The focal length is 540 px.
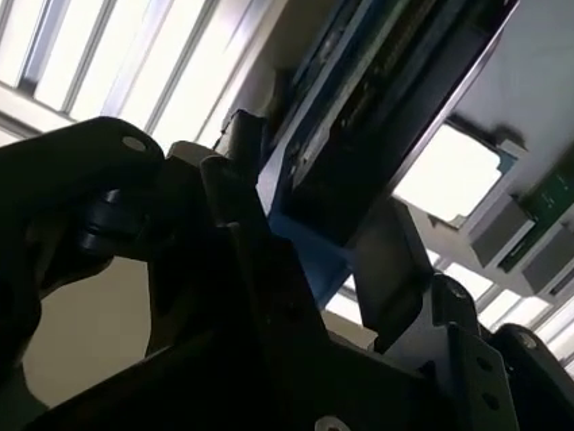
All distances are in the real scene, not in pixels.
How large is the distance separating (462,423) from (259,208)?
0.053 m

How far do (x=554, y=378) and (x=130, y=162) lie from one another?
90mm

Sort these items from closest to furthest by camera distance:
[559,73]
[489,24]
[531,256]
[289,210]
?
[489,24] < [289,210] < [559,73] < [531,256]

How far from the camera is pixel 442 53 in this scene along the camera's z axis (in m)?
0.095

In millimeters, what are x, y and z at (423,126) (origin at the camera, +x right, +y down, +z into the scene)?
(26, -17, 102)

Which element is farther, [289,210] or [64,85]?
[64,85]

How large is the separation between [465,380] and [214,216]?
0.052 m

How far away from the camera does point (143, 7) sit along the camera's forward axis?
9.59 inches

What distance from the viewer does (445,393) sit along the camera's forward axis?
0.285 ft

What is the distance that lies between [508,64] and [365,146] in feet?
0.551

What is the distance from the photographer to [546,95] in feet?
0.810

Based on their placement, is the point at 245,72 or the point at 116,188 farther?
the point at 245,72

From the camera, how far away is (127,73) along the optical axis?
26.2 cm

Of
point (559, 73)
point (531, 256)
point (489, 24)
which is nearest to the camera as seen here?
point (489, 24)

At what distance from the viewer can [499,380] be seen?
0.298 feet

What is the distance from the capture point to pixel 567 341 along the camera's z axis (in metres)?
0.340

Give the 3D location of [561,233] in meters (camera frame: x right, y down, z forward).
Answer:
(0.146, 0.009, 0.282)

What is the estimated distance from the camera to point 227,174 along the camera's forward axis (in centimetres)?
11.5

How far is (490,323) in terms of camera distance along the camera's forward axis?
33.6 cm

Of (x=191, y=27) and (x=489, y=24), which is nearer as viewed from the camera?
(x=489, y=24)

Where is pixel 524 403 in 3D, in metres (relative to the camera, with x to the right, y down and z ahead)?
(0.045, 0.036, 0.102)

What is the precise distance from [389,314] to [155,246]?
56 millimetres

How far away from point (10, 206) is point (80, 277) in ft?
0.081
